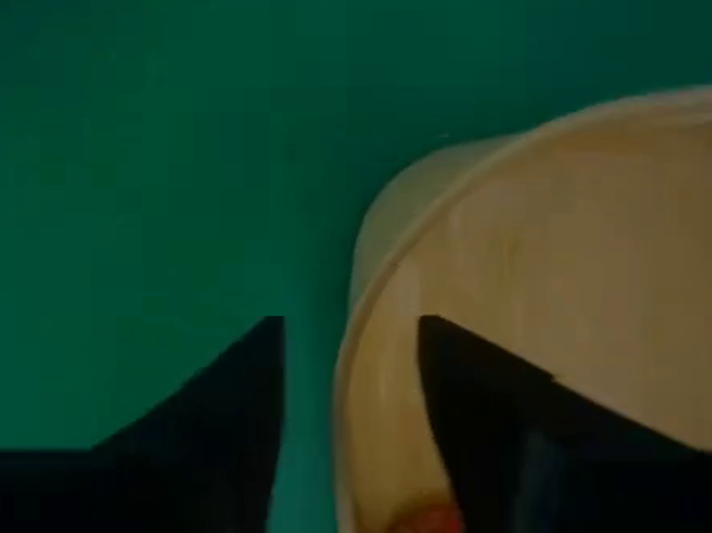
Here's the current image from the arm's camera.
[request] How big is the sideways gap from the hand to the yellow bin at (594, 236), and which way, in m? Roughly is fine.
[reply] Right by 0.10 m.
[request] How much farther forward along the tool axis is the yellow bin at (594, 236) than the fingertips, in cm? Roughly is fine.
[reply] About 8 cm.
